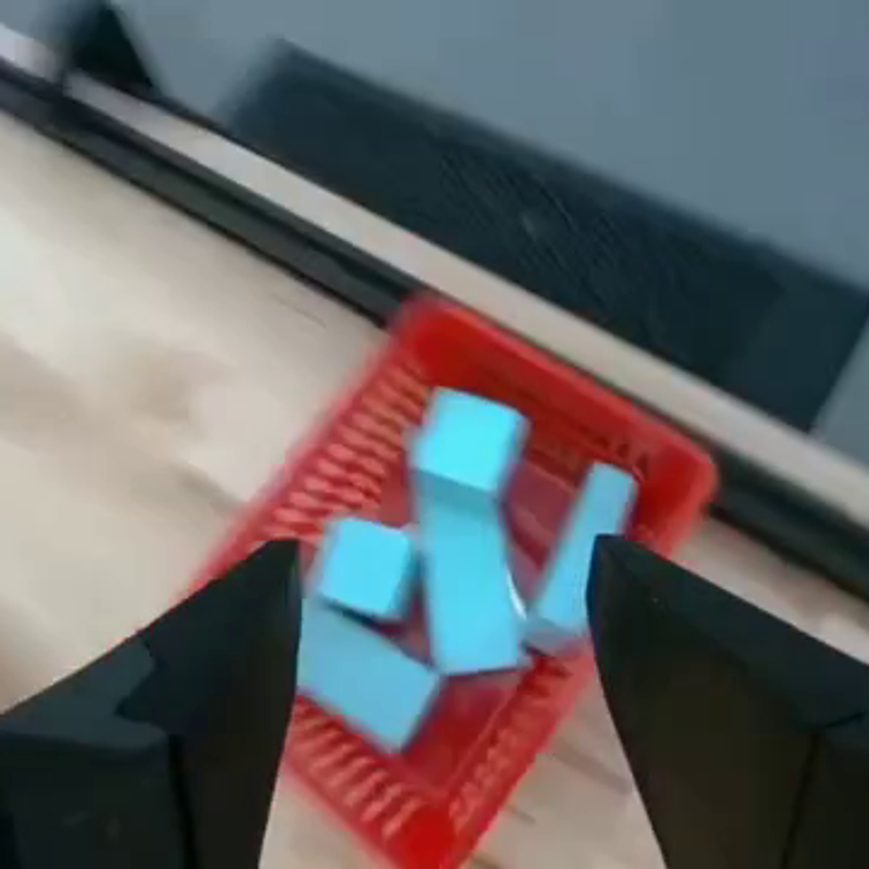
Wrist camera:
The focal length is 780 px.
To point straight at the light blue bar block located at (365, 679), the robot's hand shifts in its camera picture down.
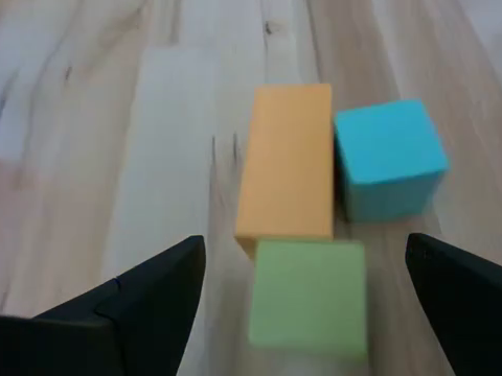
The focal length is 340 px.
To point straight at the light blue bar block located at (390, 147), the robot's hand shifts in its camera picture up.
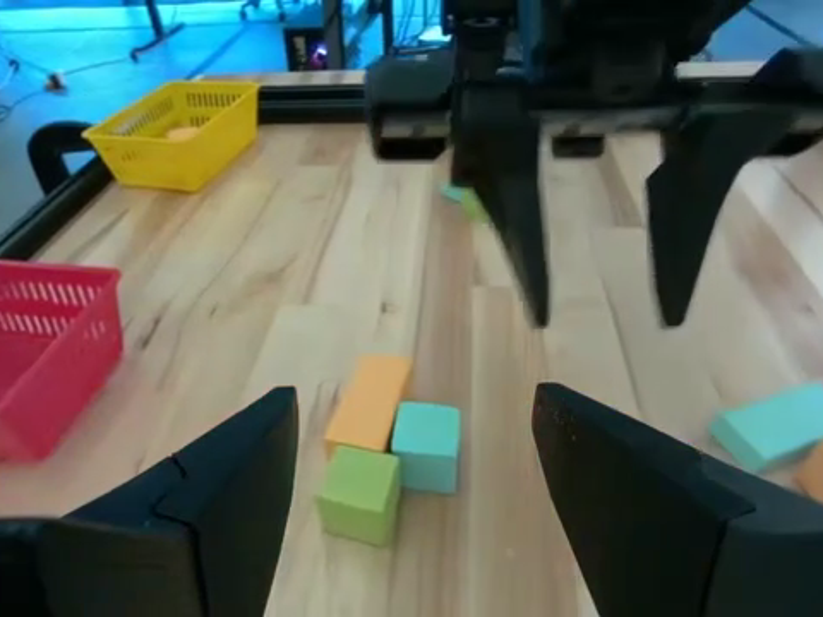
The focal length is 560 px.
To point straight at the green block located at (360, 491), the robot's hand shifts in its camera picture down.
